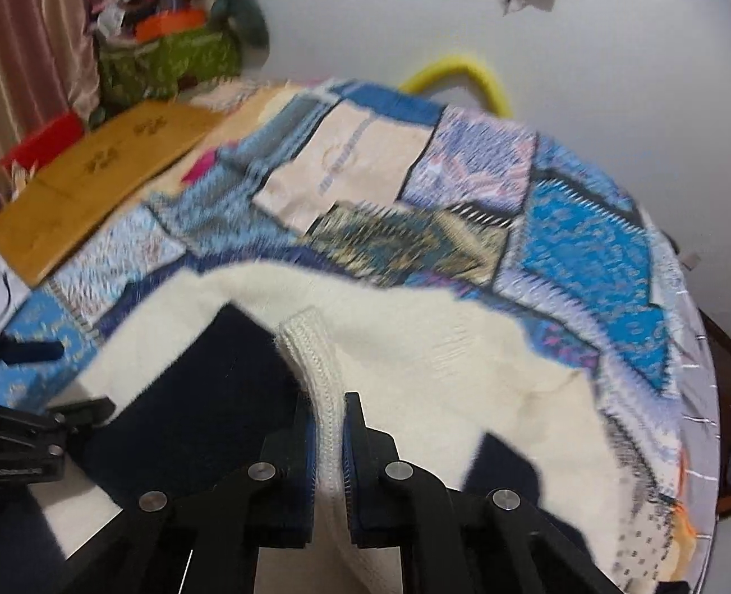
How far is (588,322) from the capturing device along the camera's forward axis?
0.284 metres

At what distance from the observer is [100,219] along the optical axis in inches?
16.00

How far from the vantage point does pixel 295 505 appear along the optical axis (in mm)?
68

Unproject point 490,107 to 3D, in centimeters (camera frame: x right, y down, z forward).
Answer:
(49.7, -72.6, 112.8)

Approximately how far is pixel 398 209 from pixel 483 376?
290 millimetres

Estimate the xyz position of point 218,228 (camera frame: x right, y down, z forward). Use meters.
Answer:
(-0.170, -0.083, 0.375)

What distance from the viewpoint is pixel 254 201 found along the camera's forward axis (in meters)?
0.416

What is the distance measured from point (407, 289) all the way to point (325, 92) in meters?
0.487

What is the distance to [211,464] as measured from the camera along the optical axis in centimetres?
15.2

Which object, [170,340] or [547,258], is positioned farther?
[547,258]

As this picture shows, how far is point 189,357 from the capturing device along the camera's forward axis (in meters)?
0.193

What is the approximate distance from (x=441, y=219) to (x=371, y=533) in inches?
14.72

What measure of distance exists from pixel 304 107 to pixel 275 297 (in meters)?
0.440

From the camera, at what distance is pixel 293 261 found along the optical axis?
277 mm

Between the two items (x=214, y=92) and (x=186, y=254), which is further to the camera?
(x=214, y=92)

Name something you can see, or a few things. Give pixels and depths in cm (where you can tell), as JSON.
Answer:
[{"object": "yellow hoop", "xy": [468, 78]}, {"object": "ribbed cuff", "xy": [320, 375]}, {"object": "crammed green bag", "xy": [171, 61], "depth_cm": 94.8}]

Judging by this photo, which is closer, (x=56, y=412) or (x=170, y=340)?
(x=56, y=412)

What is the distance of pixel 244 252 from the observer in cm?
29.5
